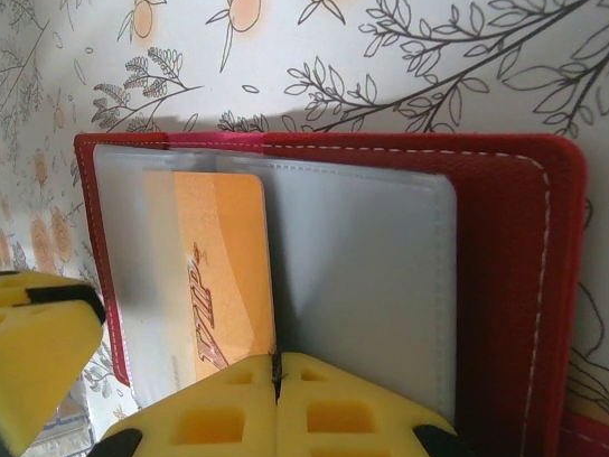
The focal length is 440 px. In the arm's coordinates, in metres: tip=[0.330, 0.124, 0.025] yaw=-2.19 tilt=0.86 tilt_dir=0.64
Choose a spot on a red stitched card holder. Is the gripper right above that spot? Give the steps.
Red stitched card holder: pixel (520, 185)
Where the gripper would land: (320, 353)
Error right in the picture ≈ 0.041 m
Error up in the picture ≈ 0.044 m
Picture right, in the arm's axes = (cos(yaw), sin(yaw)) = (cos(-2.19), sin(-2.19)) = (-0.580, -0.814)
Picture up, in the arm's axes = (-sin(yaw), cos(yaw)) = (0.814, -0.580)
Move = error right × picture right + error up × picture up = 0.041 × (-0.580, -0.814) + 0.044 × (0.814, -0.580) = (0.012, -0.059) m
Goal = tip + move = (0.330, 0.124) + (0.012, -0.059) = (0.342, 0.065) m
Length of the move = √(0.012² + (-0.059)²) = 0.060 m
Lined up (within 0.02 m)? 0.060 ≥ 0.02, so no
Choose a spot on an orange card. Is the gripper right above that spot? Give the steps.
Orange card: pixel (221, 205)
Where the gripper would land: (320, 353)
Error right in the picture ≈ -0.013 m
Error up in the picture ≈ 0.036 m
Picture right, in the arm's axes = (cos(yaw), sin(yaw)) = (cos(-2.19), sin(-2.19)) = (-0.580, -0.814)
Picture up, in the arm's axes = (-sin(yaw), cos(yaw)) = (0.814, -0.580)
Move = error right × picture right + error up × picture up = -0.013 × (-0.580, -0.814) + 0.036 × (0.814, -0.580) = (0.037, -0.010) m
Goal = tip + move = (0.330, 0.124) + (0.037, -0.010) = (0.367, 0.114) m
Length of the move = √(0.037² + (-0.010)²) = 0.038 m
Lined up (within 0.02 m)? 0.038 ≥ 0.02, so no
